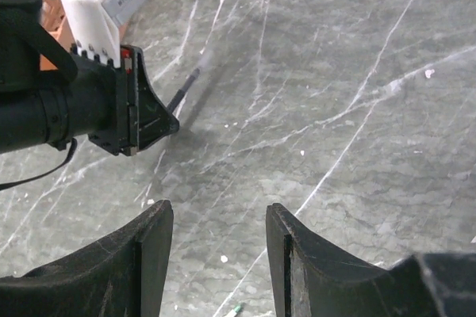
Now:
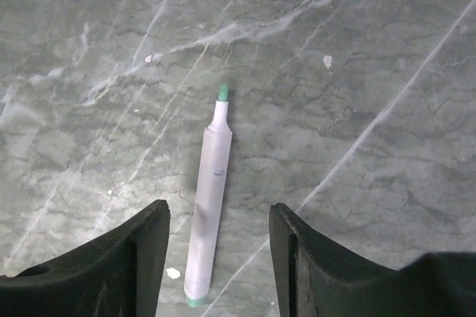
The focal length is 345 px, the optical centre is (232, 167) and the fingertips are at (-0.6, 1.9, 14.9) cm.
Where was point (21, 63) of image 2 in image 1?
[179, 157]
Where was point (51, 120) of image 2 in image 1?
[184, 180]
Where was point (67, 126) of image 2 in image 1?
[190, 182]
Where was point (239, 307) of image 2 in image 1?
[257, 282]
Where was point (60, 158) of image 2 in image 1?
[183, 197]
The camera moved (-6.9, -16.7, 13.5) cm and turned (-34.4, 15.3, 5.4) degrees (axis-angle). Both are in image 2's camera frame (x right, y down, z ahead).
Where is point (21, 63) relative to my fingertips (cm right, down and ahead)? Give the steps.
Same point in image 1: (179, 157)
Lens distortion: small
Corrected for the turn = (179, 157) rotated by (34.4, -15.3, -5.4) degrees = (35, -86)
Shift in y = -86 - 63 = -149 px
Pixels from centre = -86 - 167 = -253 px
Depth = (focal length * move down - pixels from centre * move ahead) / shift = (345 * (-16.7) - (-253) * 13.5) / (-149) = (-5761.5 - (-3415.5)) / (-149) = -2346 / (-149) = 15.7 cm
Right of the camera = (x - centre x) * depth / focal length = (21 - 232) * 15.7 / 345 = -9.6 cm
Down from the camera = (y - centre y) * depth / focal length = (63 - 167) * 15.7 / 345 = -4.7 cm
From the fingertips = (right, down, depth) - fingertips = (-9.6, -4.7, 15.7) - (-0.6, 1.9, 14.9) = (-9.0, -6.6, 0.8) cm
Between the fingers? no
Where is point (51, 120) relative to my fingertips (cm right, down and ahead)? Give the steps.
Same point in image 1: (184, 180)
Lens distortion: small
Corrected for the turn = (184, 180) rotated by (34.4, -15.3, -5.4) degrees = (52, -50)
Shift in y = -50 - 120 = -170 px
Pixels from centre = -50 - 167 = -217 px
Depth = (focal length * move down - pixels from centre * move ahead) / shift = (345 * (-16.7) - (-217) * 13.5) / (-170) = (-5761.5 - (-2929.5)) / (-170) = -2832 / (-170) = 16.7 cm
Right of the camera = (x - centre x) * depth / focal length = (51 - 232) * 16.7 / 345 = -8.8 cm
Down from the camera = (y - centre y) * depth / focal length = (120 - 167) * 16.7 / 345 = -2.3 cm
From the fingertips = (right, down, depth) - fingertips = (-8.8, -2.3, 16.7) - (-0.6, 1.9, 14.9) = (-8.2, -4.2, 1.8) cm
Between the fingers? no
